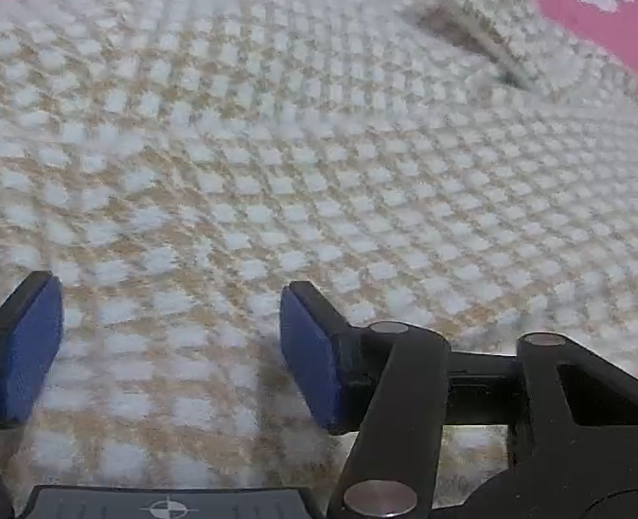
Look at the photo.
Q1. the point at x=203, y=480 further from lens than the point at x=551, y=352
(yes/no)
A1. Yes

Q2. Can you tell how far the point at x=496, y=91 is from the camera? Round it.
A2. 32 centimeters

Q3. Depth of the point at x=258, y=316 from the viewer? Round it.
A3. 18 centimeters

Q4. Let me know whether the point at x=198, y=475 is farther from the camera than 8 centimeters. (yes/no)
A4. Yes

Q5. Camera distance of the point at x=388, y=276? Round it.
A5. 20 centimeters

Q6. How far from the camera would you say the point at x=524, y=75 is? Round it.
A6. 37 centimeters

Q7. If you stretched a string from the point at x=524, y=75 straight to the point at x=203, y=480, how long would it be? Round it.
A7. 30 centimeters

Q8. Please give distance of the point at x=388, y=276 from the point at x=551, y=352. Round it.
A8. 10 centimeters

